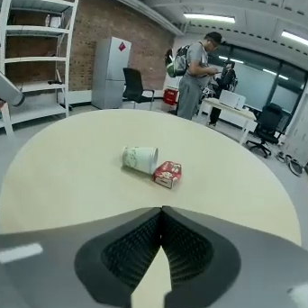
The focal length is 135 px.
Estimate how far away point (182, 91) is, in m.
1.78
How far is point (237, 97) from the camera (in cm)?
217.7
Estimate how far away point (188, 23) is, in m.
3.58
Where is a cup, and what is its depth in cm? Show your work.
Pixel: (140, 157)
Edge pixels: (140, 147), (140, 171)
Apparent span = 171 - 147 = 24 px
Real span ≈ 6.4 cm
Distance from the camera = focal length × real span / apparent span = 135 × 6.4 / 24 = 36.0 cm
